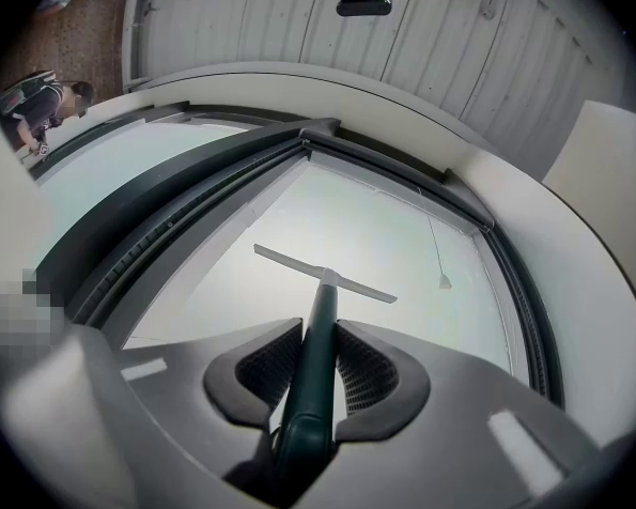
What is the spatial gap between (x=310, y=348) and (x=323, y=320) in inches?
0.82

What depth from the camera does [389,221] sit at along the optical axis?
41.0 cm

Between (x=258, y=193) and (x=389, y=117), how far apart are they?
1.07m

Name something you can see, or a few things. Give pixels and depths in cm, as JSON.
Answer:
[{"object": "squeegee", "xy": [318, 334], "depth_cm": 10.2}]

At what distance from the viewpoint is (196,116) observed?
1.05 m

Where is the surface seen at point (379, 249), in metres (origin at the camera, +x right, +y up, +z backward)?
(0.133, 0.010, -0.333)

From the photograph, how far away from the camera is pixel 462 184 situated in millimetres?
691

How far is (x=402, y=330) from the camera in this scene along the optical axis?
0.23 m

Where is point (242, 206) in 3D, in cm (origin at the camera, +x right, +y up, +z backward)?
(-15.4, 9.4, -30.3)

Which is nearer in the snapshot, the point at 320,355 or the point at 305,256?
the point at 320,355

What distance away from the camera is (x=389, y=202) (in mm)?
481

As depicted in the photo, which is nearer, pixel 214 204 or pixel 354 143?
pixel 214 204

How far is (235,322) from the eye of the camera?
0.618ft

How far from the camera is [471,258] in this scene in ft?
1.36

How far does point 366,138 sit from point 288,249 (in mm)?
1095

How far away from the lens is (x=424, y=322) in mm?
245

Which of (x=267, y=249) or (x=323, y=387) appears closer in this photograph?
(x=323, y=387)

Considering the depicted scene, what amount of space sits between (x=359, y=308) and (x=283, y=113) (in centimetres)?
138.4
